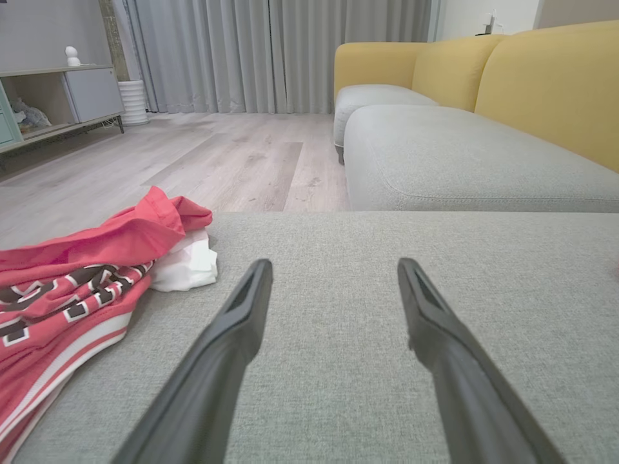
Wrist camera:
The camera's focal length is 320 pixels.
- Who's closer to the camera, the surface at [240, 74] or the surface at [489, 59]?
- The surface at [489, 59]
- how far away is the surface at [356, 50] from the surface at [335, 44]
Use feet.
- 2.5 feet
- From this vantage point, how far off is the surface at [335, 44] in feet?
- 10.8 feet
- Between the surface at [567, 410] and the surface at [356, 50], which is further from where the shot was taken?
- The surface at [356, 50]
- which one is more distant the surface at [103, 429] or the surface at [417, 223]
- The surface at [417, 223]
